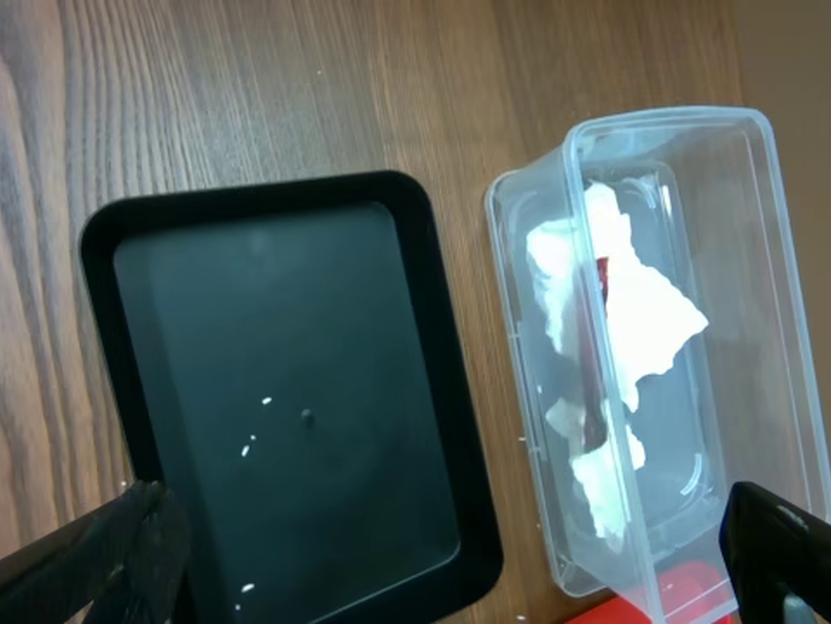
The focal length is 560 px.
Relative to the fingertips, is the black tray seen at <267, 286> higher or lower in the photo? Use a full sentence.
In the photo, the black tray seen at <267, 286> appears higher than the fingertips.
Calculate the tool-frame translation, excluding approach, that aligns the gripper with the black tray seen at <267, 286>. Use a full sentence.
To center the black tray seen at <267, 286> on the tool axis, the gripper moves 11.3 centimetres to the left and 6.3 centimetres down.
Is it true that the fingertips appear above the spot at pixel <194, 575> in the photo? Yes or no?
Yes.
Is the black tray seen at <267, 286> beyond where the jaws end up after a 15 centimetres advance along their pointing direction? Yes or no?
yes
